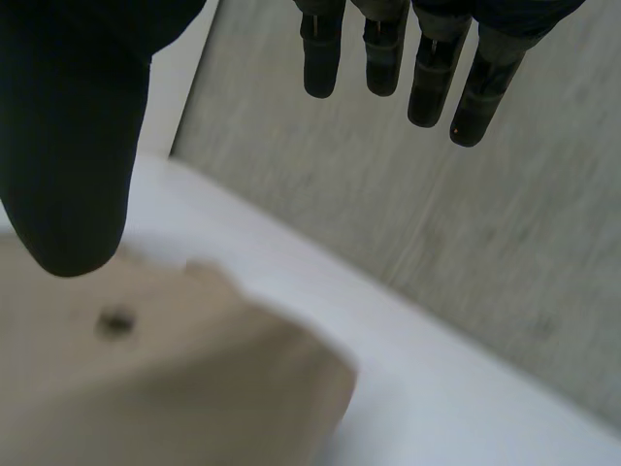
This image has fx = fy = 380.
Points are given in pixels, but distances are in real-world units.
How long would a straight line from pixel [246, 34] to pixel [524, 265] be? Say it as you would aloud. six hundred forty-nine millimetres
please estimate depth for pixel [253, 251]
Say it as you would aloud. five hundred seventy-four millimetres
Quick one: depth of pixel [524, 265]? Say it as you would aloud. five hundred eight millimetres
